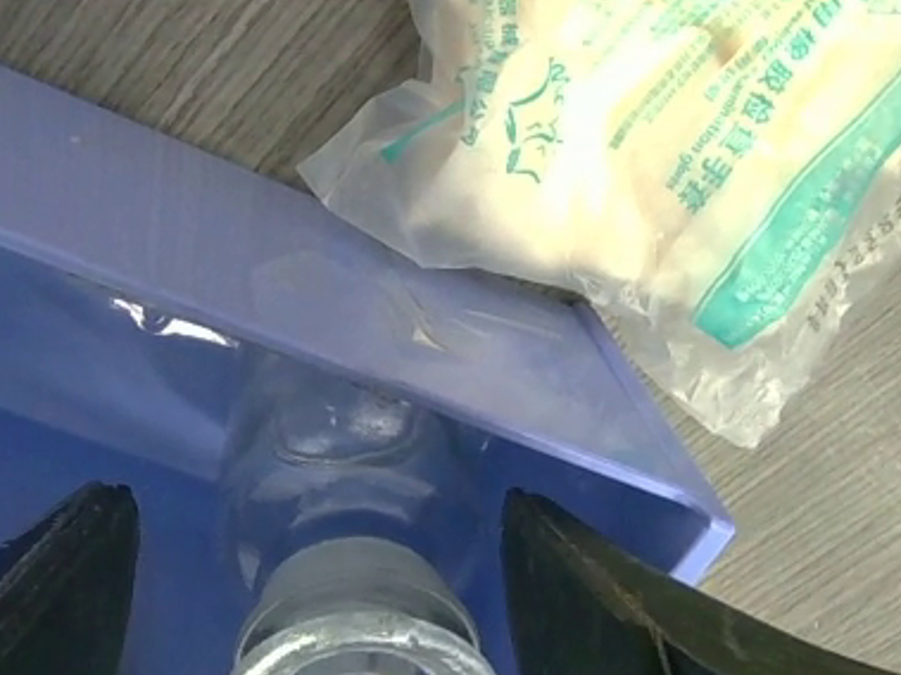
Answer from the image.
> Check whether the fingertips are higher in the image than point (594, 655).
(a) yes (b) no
a
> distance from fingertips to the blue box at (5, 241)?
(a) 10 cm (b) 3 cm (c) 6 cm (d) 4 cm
c
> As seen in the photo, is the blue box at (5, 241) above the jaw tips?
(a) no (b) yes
b
